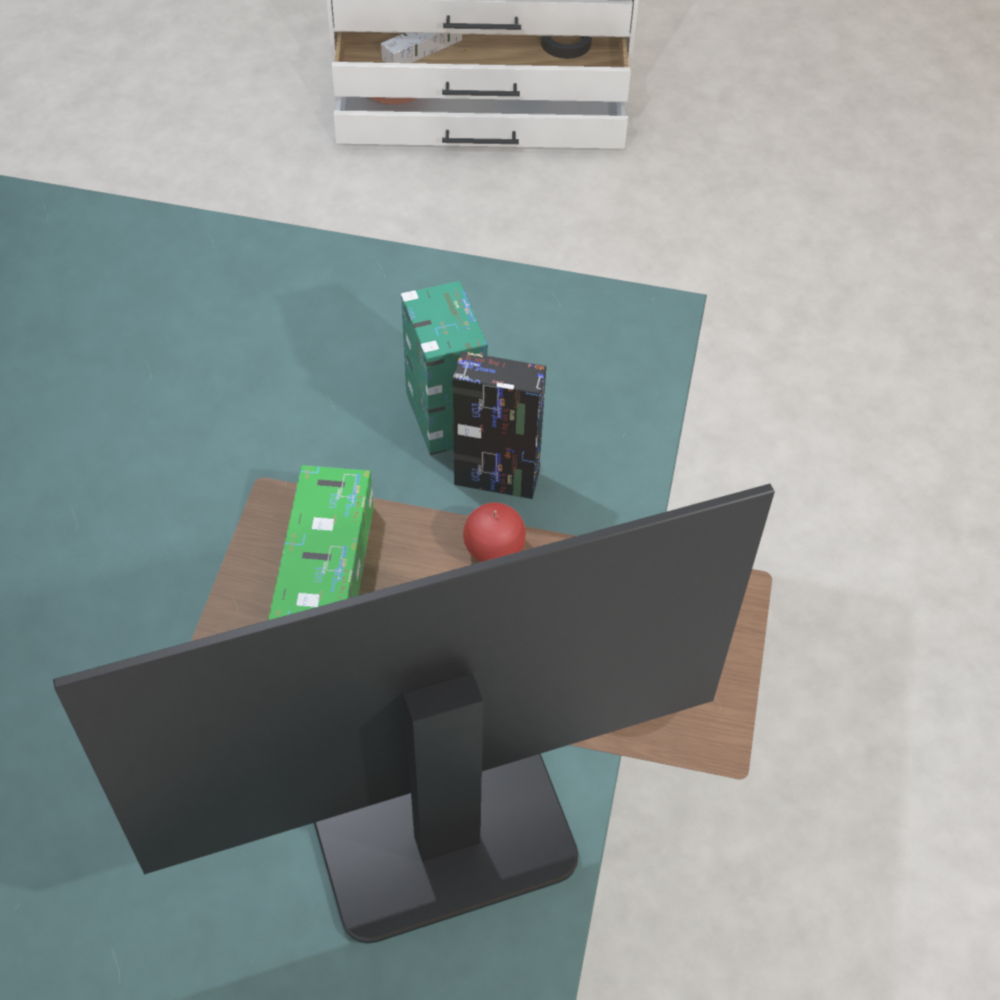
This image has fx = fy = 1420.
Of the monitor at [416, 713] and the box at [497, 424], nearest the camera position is the monitor.
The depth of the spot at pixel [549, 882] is 4.1 ft.
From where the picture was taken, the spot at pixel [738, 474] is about 8.1 ft away.
